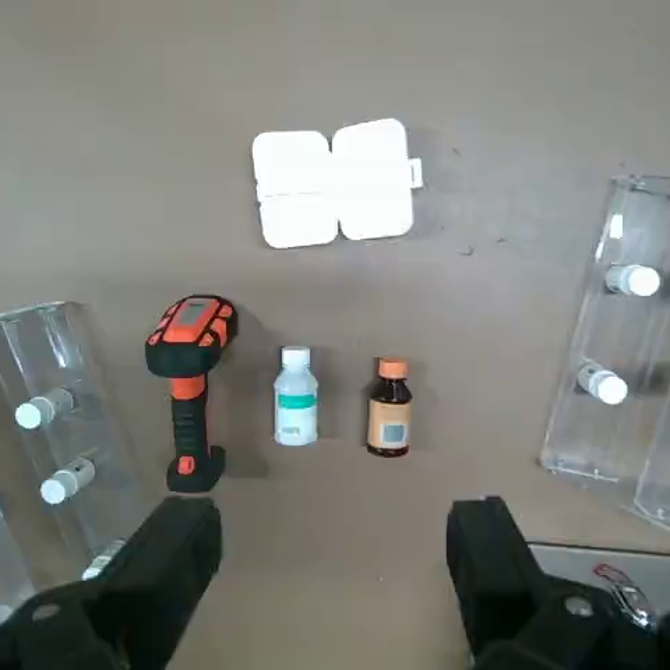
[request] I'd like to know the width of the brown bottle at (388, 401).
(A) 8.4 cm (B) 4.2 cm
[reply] B
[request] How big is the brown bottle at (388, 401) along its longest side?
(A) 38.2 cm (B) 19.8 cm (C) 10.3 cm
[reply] C
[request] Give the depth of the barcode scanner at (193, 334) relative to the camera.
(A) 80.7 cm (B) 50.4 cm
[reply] B
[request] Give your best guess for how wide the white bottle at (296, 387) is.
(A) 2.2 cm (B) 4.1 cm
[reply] B
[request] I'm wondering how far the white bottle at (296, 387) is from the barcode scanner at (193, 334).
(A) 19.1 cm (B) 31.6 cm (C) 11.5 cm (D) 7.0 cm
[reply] C
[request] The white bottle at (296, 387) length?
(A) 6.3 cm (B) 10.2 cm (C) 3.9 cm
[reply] B
